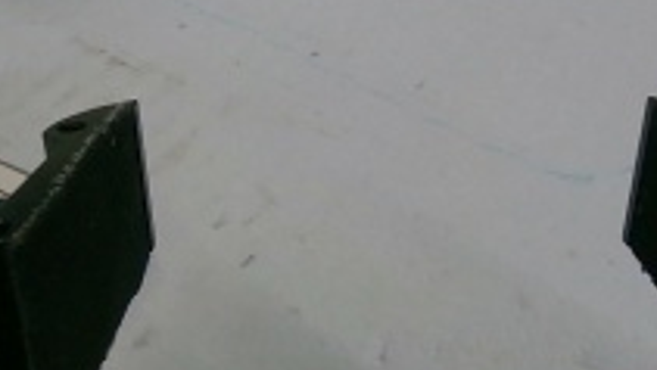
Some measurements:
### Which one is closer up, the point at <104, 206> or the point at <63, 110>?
the point at <104, 206>

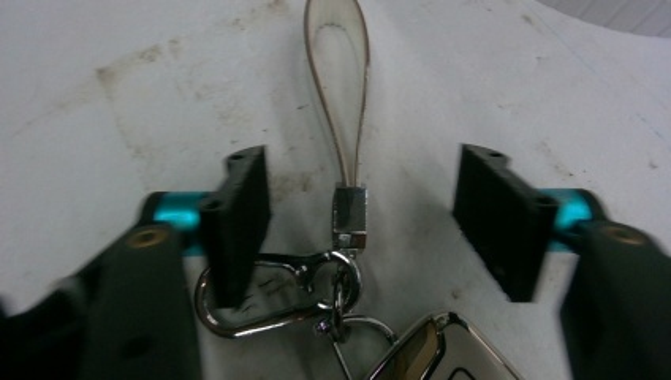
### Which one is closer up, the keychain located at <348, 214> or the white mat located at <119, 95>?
the keychain

